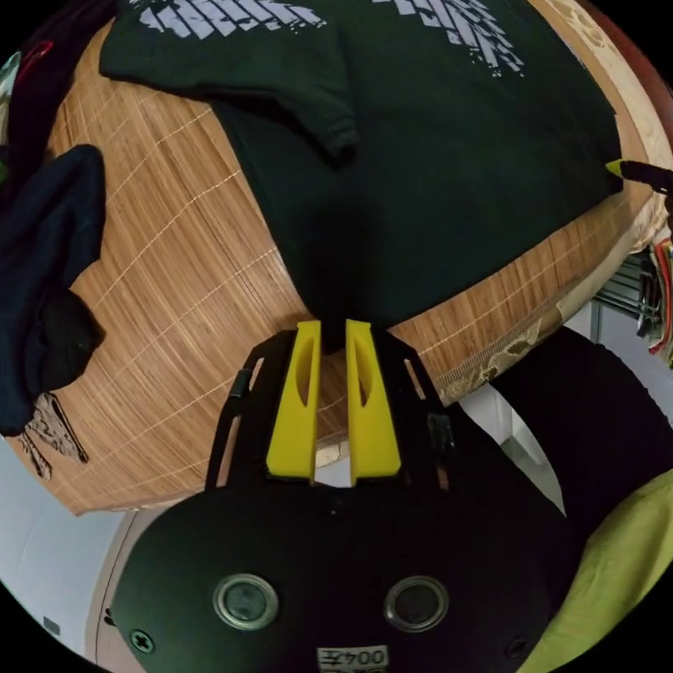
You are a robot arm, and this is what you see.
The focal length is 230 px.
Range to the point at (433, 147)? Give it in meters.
Approx. 0.162 metres
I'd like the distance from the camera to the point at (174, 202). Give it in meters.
Approx. 0.162 metres
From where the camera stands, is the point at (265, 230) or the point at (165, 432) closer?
The point at (265, 230)
